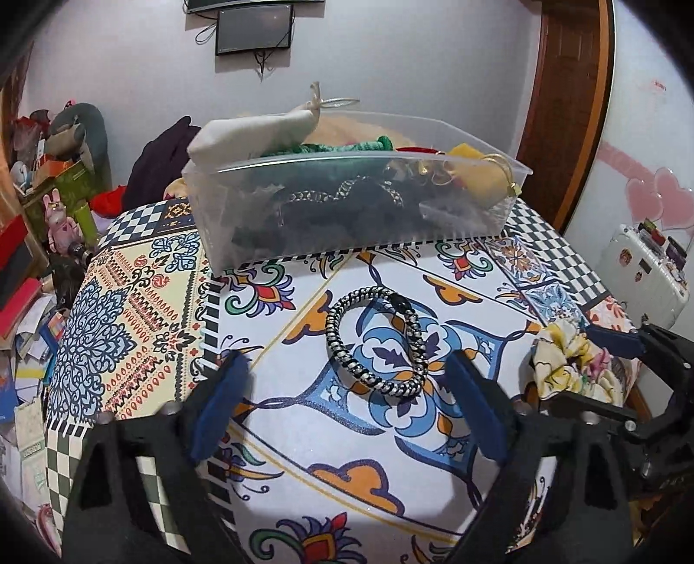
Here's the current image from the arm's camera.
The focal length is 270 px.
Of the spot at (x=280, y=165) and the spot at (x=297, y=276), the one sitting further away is the spot at (x=297, y=276).
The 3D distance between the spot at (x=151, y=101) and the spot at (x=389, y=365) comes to 1.711 metres.
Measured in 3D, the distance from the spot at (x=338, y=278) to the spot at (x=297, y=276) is 0.026 metres.
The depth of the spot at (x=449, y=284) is 0.173 metres.
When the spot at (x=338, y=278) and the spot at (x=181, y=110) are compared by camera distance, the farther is the spot at (x=181, y=110).
